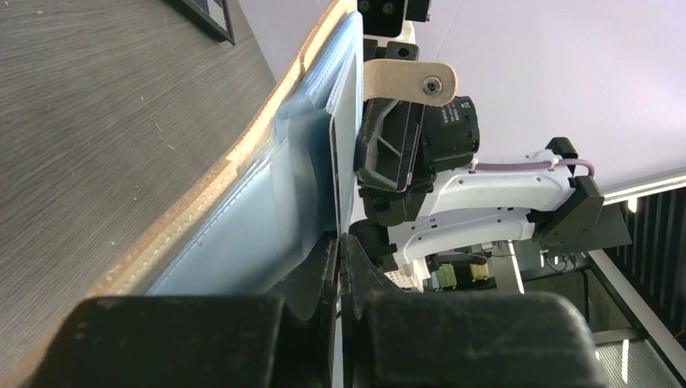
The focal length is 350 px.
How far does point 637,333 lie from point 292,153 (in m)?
4.584

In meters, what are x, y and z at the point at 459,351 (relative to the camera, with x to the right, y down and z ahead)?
(0.010, 0.014, 0.031)

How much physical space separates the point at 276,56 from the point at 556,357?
2.373 ft

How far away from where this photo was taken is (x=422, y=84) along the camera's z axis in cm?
17.0

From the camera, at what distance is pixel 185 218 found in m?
0.074

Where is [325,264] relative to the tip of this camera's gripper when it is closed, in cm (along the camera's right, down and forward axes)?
(-0.2, 0.2, -4.7)

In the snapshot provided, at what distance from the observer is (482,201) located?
0.409 meters

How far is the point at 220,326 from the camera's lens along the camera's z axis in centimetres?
3.2

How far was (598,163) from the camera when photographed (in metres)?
0.770

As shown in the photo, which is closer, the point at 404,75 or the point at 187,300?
the point at 187,300

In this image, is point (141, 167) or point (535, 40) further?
point (535, 40)

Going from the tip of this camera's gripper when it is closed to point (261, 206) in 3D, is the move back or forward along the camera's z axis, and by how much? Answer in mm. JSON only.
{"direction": "back", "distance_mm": 52}

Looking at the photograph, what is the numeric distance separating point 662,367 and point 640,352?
0.561 ft

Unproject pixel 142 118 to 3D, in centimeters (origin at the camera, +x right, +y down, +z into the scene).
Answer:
(-18.6, -7.1, 32.1)

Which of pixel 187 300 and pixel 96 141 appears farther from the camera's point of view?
pixel 96 141

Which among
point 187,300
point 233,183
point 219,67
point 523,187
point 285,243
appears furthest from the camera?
point 219,67

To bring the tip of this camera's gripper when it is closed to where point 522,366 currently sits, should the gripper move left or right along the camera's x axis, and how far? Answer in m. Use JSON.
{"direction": "right", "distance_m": 0.019}

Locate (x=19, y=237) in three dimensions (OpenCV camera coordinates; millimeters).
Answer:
(-190, 25, 203)

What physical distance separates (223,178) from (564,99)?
80.1 centimetres

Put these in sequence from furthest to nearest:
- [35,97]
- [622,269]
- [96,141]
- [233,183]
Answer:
[622,269] > [96,141] > [35,97] > [233,183]

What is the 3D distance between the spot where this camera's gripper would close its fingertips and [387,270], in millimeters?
379

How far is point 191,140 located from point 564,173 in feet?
1.391

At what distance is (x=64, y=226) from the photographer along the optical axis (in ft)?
0.748

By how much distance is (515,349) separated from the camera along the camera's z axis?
0.031 m

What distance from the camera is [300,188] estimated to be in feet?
0.380

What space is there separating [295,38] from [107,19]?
15.53 inches

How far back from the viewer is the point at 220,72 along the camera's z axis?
48.3 cm
